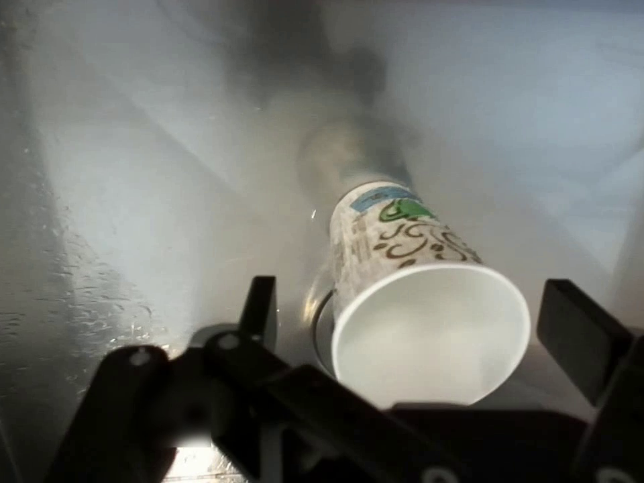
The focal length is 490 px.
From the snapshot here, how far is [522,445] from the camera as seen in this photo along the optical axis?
0.087m

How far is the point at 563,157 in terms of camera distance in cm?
30.4

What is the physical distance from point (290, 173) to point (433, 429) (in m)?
0.215

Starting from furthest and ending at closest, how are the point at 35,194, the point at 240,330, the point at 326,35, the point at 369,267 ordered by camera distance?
the point at 35,194 > the point at 326,35 > the point at 369,267 > the point at 240,330

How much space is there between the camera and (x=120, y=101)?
25.7 centimetres

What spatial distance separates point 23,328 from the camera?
12.45 inches

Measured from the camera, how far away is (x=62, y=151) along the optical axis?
26.6 cm

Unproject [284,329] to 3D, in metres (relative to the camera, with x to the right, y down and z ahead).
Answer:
(-0.026, 0.061, 0.342)

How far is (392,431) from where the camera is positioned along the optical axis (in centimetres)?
7.8

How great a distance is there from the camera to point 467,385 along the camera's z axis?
23.2 cm

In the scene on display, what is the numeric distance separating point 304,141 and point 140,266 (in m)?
0.129

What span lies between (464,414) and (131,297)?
26.7cm

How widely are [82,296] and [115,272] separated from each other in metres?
0.029

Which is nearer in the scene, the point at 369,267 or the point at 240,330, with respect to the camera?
the point at 240,330

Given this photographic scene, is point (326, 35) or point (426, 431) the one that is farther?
point (326, 35)

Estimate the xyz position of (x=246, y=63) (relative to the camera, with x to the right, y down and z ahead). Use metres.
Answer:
(-0.039, -0.093, 0.256)

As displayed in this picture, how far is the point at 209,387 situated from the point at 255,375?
1.8 cm

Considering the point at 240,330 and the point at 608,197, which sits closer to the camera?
the point at 240,330

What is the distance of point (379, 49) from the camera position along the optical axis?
10.27 inches

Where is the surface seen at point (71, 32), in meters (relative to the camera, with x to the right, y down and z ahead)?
(-0.123, -0.102, 0.239)

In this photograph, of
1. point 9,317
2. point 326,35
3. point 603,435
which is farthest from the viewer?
point 9,317

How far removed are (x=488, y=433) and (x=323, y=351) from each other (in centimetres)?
27.2

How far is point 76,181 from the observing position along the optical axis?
0.275 metres
